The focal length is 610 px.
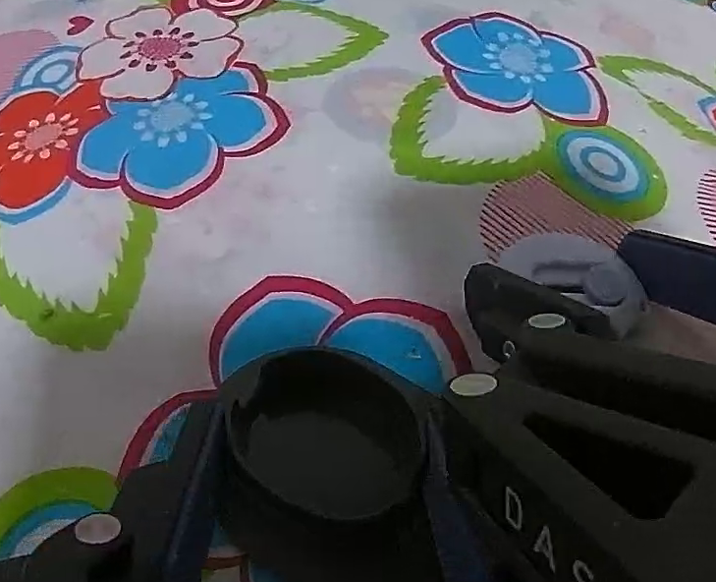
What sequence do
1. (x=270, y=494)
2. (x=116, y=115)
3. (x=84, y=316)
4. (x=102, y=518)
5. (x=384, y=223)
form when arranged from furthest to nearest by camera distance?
(x=116, y=115), (x=384, y=223), (x=84, y=316), (x=270, y=494), (x=102, y=518)

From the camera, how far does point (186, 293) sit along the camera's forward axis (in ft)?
0.504

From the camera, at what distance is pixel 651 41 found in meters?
0.259

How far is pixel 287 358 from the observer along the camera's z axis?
0.124 metres

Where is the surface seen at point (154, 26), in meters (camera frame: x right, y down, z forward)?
(-0.088, -0.115, 0.235)

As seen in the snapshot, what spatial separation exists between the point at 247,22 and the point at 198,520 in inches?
8.48

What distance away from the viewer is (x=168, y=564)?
0.227 feet

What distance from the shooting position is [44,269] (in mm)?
154

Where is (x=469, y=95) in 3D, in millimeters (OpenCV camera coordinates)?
(42, -71, 213)

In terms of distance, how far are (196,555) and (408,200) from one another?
12.4 centimetres

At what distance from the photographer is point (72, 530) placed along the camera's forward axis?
7.1cm

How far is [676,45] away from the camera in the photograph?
0.260 m

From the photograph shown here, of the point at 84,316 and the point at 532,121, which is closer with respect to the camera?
the point at 84,316

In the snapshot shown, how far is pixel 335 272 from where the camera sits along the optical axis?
161 mm

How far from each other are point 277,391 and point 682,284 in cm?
10.4

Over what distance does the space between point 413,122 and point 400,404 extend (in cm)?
11.5

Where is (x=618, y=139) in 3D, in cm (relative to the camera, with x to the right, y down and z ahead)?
(9.8, -5.5, 20.6)

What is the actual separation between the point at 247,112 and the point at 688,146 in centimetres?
16.9

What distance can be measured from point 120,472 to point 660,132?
219 mm

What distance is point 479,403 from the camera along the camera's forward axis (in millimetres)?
82

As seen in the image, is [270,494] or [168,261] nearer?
[270,494]

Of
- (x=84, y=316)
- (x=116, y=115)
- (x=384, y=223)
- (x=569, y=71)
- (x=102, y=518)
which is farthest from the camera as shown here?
(x=569, y=71)

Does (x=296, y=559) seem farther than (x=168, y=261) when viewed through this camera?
No
